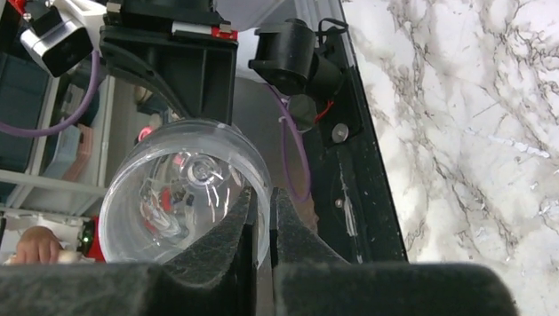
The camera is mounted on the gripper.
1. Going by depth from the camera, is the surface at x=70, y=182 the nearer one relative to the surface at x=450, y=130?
Nope.
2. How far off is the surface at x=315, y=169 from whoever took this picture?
23.0 in.
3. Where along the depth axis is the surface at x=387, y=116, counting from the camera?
20.0 in.
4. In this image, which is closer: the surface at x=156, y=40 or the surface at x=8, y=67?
The surface at x=156, y=40.
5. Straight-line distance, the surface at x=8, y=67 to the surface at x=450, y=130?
86.3 in.
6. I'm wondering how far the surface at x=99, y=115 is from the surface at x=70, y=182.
16.5 in.
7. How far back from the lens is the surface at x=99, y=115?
87.1 in.
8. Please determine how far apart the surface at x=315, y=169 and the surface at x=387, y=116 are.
5.4 in.
